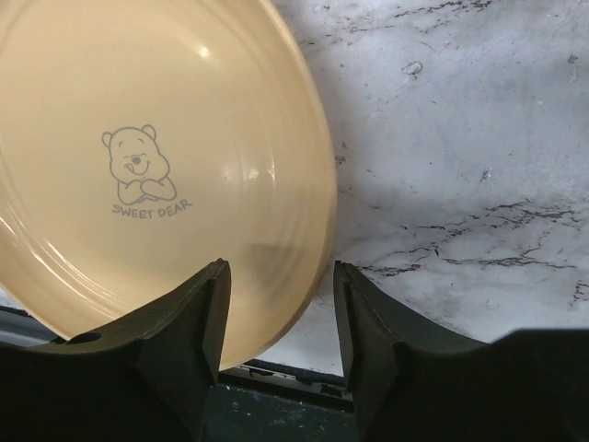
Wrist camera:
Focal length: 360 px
Less than 8.1 centimetres between the lens and the spot at (54, 107)?
No.
Check: the spot at (536, 179) nearer than 6 centimetres to camera?
No.
What's the distance from my viewpoint to the spot at (373, 254)? No need to be exact.
Estimated at 16 centimetres.
